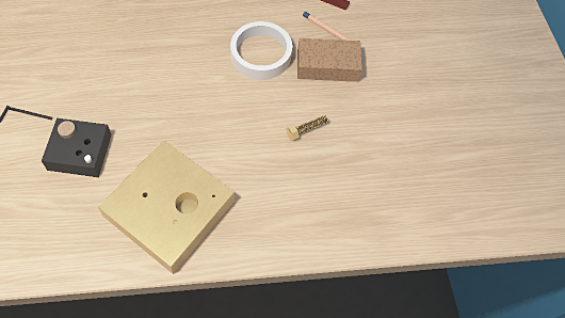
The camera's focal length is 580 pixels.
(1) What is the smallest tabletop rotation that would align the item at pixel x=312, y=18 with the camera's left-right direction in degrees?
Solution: 39
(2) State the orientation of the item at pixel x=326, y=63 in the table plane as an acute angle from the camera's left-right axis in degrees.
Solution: 1
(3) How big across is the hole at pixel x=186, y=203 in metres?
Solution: 0.03
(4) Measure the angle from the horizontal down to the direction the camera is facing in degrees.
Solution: 63
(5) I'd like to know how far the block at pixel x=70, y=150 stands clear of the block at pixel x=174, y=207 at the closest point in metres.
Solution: 0.04
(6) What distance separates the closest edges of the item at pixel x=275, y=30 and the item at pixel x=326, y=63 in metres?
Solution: 0.01
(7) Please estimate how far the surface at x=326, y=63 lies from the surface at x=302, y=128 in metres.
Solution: 0.11
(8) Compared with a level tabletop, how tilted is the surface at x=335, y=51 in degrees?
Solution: 0
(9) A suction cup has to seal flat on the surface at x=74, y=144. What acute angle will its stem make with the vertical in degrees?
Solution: 1
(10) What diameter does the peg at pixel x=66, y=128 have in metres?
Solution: 0.02
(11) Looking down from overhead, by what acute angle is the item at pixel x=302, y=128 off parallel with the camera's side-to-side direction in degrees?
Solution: 27
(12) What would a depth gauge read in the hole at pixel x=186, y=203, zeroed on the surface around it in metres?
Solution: 0.02
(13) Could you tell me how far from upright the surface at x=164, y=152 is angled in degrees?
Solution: 90
